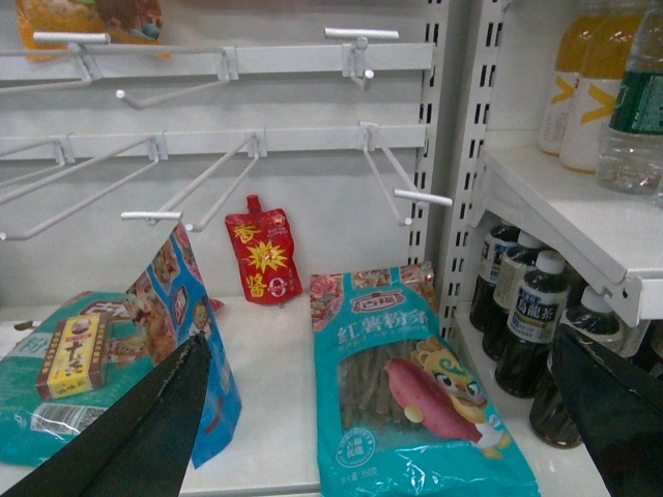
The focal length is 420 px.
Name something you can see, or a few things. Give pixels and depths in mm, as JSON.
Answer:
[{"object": "red pouch", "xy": [263, 255], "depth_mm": 643}, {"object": "teal noodle packet", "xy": [410, 392], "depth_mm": 445}, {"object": "blue bag", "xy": [219, 385], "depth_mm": 442}]

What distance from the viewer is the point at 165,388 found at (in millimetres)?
77

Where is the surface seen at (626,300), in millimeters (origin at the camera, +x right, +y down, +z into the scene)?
(204, 30, 294)

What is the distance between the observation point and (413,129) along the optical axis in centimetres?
55.3

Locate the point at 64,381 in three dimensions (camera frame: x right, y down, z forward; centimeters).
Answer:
(-28.4, 12.6, 42.5)

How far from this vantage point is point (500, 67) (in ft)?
1.788

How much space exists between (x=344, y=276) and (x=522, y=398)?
1.029 ft

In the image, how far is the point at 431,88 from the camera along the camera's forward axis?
22.13 inches

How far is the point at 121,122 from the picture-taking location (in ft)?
1.767

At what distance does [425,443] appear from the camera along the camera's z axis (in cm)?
39.9

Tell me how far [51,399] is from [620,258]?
21.39 inches

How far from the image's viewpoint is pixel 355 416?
0.442 m

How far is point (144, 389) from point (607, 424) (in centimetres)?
9.1

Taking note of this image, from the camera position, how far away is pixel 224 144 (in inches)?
21.48

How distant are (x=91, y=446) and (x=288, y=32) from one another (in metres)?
0.533

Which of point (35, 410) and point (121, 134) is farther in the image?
point (121, 134)

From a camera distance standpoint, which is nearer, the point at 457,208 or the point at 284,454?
the point at 284,454

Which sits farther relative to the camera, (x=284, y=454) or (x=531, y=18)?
(x=531, y=18)
